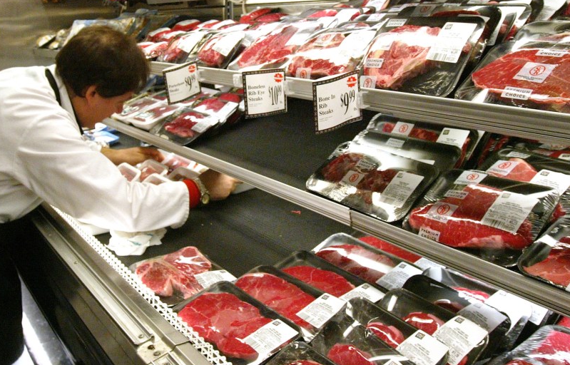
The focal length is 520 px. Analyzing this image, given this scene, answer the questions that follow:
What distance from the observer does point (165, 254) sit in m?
2.04

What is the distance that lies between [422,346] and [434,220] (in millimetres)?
331

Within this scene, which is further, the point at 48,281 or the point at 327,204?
the point at 48,281

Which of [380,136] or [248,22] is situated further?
[248,22]

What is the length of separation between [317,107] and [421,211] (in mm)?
417

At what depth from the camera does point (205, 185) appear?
7.74 feet

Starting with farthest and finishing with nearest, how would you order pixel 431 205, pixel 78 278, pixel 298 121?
pixel 298 121 → pixel 78 278 → pixel 431 205

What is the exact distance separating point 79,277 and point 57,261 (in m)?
0.26

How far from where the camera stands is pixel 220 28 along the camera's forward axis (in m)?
2.40

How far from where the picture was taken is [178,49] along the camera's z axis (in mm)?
2310

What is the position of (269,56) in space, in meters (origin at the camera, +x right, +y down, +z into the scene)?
(-0.06, -0.47, 1.90)

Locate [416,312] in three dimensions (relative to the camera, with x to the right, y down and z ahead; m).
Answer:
(0.39, 0.39, 1.58)

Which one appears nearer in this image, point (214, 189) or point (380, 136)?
point (380, 136)

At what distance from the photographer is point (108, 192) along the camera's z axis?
1869 mm

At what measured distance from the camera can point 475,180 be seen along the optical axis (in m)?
1.53

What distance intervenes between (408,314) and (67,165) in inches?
49.6

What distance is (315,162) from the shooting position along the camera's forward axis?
186 cm

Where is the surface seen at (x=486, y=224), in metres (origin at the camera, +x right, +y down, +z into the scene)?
(0.50, 0.11, 1.33)

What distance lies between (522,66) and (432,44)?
249 millimetres

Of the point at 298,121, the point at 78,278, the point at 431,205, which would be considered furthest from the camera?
the point at 298,121

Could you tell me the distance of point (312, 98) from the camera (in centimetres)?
142

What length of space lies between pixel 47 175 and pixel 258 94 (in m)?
0.89

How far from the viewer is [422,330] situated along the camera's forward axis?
149 cm
